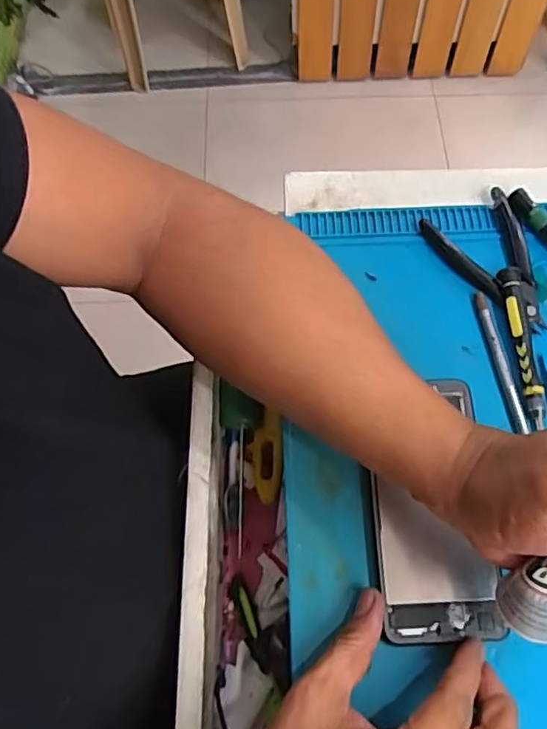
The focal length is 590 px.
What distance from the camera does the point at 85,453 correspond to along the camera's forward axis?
1.054 ft

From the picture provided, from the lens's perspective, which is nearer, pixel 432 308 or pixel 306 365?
pixel 306 365

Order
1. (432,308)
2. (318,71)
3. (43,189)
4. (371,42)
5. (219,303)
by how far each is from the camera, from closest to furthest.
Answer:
(43,189)
(219,303)
(432,308)
(371,42)
(318,71)

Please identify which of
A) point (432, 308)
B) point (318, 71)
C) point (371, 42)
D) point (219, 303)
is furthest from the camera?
point (318, 71)

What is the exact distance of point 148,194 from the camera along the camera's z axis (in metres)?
0.33

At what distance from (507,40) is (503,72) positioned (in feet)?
0.27

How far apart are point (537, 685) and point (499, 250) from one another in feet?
0.99

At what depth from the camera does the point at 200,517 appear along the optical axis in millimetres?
402

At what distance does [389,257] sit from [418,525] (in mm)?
204

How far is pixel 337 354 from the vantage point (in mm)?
306

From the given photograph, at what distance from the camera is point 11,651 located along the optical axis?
27.9 centimetres

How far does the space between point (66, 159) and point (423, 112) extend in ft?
5.22

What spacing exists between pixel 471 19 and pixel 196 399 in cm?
146.6

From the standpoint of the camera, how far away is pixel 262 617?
44.2 cm

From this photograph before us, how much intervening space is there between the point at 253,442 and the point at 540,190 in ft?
1.03

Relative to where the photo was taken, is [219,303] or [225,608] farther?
[225,608]

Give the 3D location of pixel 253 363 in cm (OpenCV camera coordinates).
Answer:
(-1.0, -0.1, 32.1)

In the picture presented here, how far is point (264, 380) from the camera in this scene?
323 millimetres

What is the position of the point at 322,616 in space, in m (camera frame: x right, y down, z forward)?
(0.030, 0.148, 0.347)

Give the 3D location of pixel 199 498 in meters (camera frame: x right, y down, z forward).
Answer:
(-0.049, 0.091, 0.406)

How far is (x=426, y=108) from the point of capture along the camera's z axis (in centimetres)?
165.4

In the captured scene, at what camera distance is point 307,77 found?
5.625ft

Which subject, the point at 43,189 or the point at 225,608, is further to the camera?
the point at 225,608
